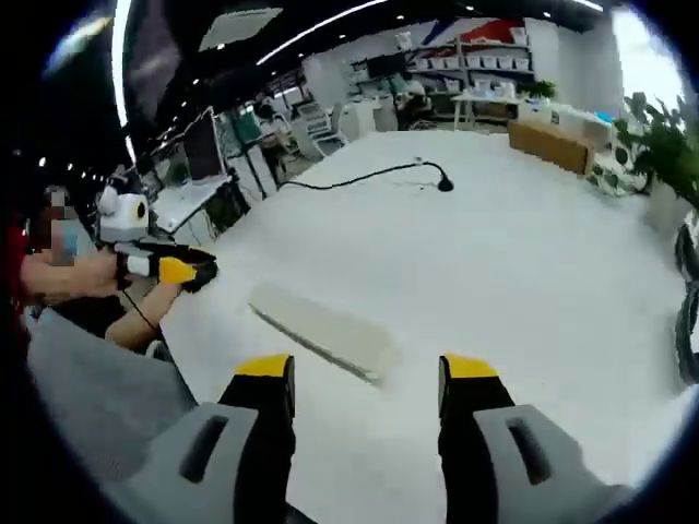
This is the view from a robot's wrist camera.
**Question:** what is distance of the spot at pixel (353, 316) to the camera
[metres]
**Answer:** 0.293 m.

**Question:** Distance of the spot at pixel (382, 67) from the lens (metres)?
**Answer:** 3.154 m.

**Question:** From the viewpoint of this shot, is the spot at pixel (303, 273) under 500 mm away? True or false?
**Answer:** True.

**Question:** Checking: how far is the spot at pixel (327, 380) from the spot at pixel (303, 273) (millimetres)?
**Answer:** 194 mm.

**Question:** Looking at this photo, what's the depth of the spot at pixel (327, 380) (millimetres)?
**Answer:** 231 mm.

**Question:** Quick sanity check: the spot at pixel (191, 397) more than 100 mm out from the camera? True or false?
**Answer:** True.

